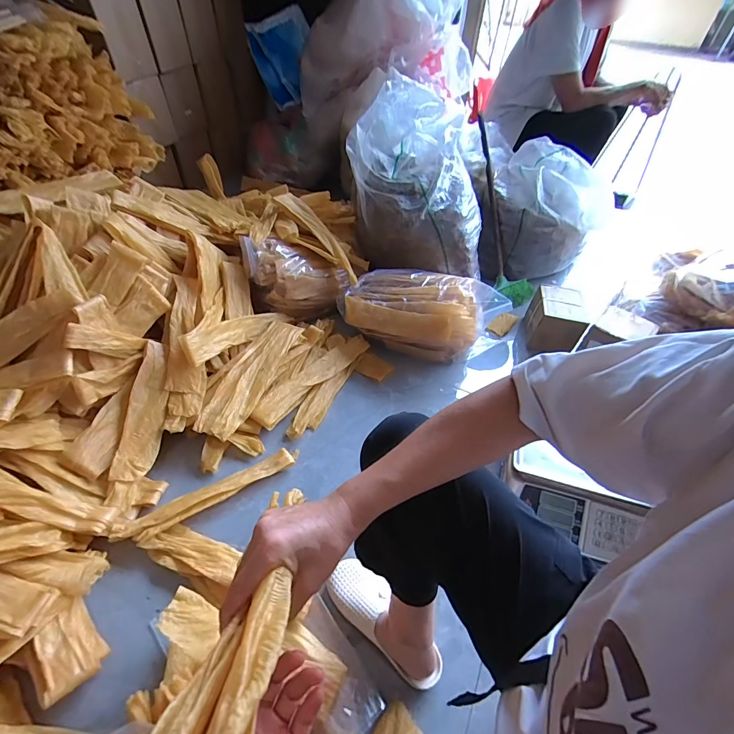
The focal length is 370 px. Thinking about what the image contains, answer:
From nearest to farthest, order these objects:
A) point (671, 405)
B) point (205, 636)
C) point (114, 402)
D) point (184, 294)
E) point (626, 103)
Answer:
point (671, 405)
point (205, 636)
point (114, 402)
point (184, 294)
point (626, 103)

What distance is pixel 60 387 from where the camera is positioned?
74.7 centimetres

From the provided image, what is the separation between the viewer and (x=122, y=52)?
4.388 feet

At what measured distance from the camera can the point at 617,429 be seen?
0.274 meters

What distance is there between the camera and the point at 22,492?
657mm

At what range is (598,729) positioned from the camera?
202mm

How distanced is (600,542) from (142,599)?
0.885 m

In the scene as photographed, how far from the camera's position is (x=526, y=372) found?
36.0 cm

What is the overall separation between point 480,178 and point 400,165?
36.5cm

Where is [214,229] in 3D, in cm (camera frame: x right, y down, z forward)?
(-43.2, -39.1, 106.1)

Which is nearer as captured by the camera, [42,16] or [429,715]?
[429,715]

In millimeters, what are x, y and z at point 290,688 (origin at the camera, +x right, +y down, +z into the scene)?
(-65, 272, 317)

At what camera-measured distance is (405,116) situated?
106.1 cm

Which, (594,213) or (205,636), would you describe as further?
(594,213)

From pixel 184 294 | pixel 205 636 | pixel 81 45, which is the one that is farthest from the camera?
pixel 81 45

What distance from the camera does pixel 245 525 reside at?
2.531ft

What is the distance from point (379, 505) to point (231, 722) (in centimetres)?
19.2

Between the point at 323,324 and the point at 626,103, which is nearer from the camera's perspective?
the point at 323,324

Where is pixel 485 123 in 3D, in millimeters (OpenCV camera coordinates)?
(416, -859, 1315)

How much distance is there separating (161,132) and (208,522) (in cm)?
160.4

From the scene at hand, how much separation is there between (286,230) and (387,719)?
1.112 metres

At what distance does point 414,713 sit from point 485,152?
154.1 centimetres

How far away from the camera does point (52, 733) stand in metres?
0.536
